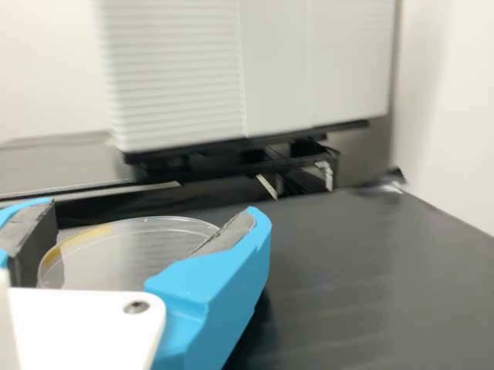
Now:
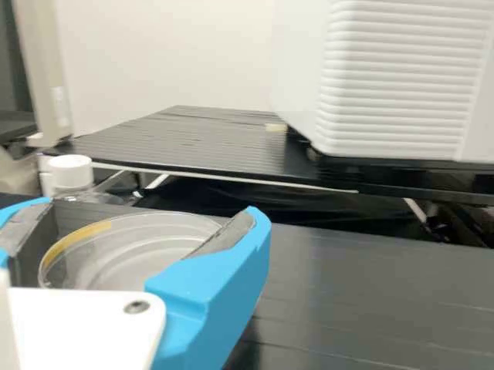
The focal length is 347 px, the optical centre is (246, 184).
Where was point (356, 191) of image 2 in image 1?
[177, 182]
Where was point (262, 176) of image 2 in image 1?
[81, 189]
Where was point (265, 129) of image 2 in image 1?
[105, 144]
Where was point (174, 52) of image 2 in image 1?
out of view
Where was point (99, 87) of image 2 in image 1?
out of view
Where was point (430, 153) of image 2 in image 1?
[220, 133]
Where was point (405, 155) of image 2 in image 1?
[199, 139]
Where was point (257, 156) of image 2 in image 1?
[83, 172]
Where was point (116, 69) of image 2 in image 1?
out of view
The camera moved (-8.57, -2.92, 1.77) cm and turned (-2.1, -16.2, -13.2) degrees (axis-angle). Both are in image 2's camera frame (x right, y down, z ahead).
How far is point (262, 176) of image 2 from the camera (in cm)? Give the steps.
In image 1: (81, 189)
Lens distortion: small
Without the rotation = (81, 189) rotated by (2.1, 16.2, 13.2) degrees = (193, 152)
Shift in x = 193 − 262 = -69 px
Pixels from centre = 193 − 246 = -53 px
Depth = (focal length × move right − pixels from centre × move ahead) ÷ shift = (347 × (-8.57) − (-53) × 1.77) ÷ (-69) = (-2973.79 − (-93.81)) ÷ (-69) = -2879.98 ÷ (-69) = 41.7 cm
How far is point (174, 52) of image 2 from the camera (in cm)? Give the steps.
In image 1: out of view, so can't triangulate
Depth ≈ 103.4 cm
